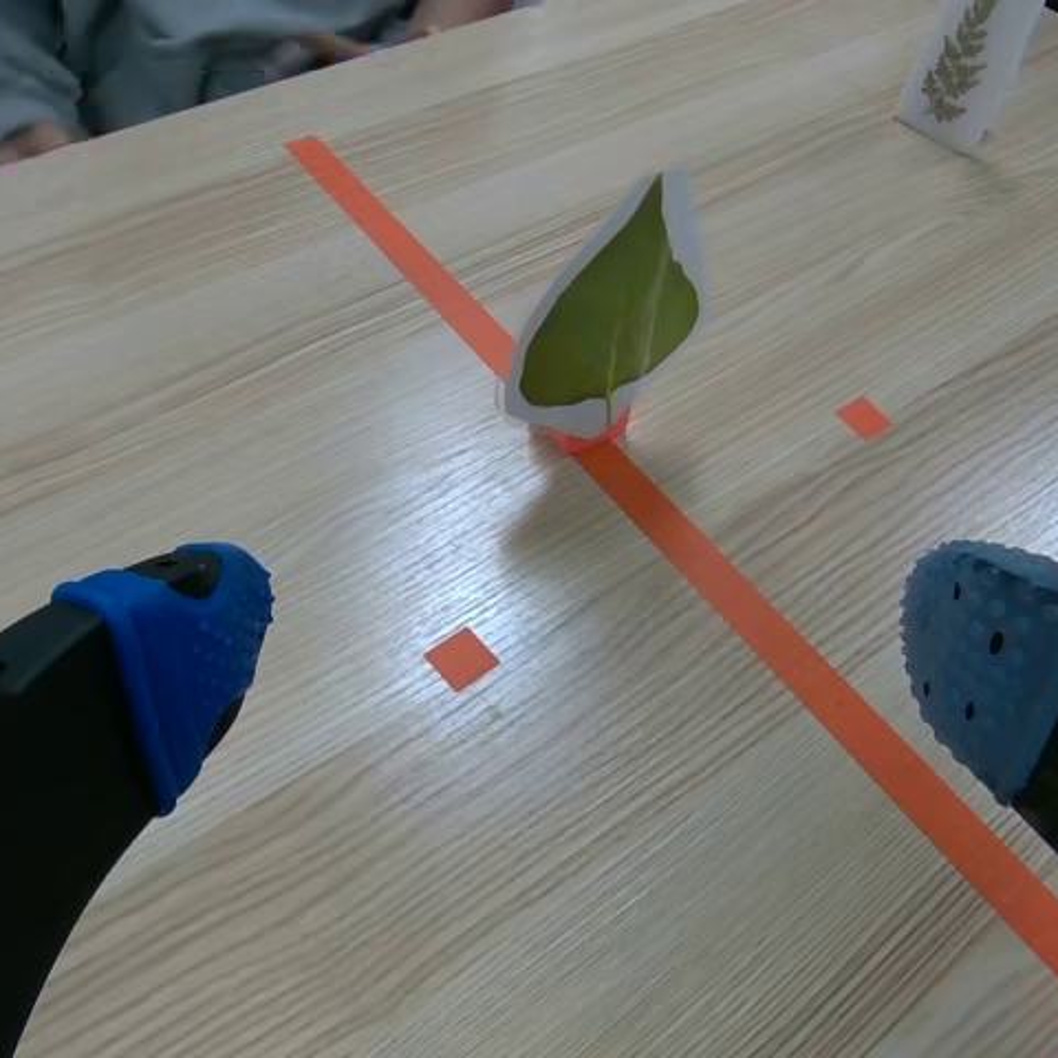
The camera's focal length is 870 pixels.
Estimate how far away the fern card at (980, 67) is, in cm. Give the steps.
Physical size ≈ 5.6 cm
Edges: (926, 40), (1013, 83)
Size in the image = sqrt((1013 - 926)^2 + (83 - 40)^2) = 97 px
Distance = focal length * physical size / size in the image = 870 * 5.6 / 97 = 50.2 cm
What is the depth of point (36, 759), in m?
0.08
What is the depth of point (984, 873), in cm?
28.5
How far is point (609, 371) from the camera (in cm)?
32.8
